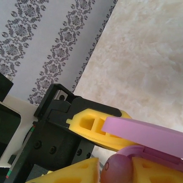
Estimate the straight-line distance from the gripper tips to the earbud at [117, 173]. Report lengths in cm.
1.3 cm
